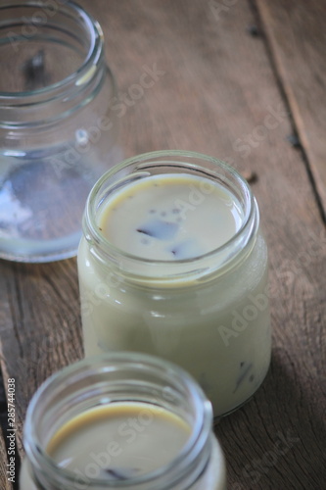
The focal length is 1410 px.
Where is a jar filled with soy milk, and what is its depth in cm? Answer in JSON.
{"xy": [178, 270], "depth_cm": 49.4}
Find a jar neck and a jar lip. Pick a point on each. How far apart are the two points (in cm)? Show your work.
Jar neck: pixel (171, 267), depth ~ 49.2 cm
Jar lip: pixel (106, 363), depth ~ 47.1 cm
Difference in the image plane ~ 3.9 cm
Depth difference = 49.2 - 47.1 = 2.1 cm
Distance = sqrt(difference in the image plane**2 + depth difference**2) = sqrt(3.9**2 + 2.1**2) = 4.4 cm
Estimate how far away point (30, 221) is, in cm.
62.9
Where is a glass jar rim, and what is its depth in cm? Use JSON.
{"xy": [173, 264], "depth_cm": 49.0}
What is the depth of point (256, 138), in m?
0.650
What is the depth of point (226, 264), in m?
0.501
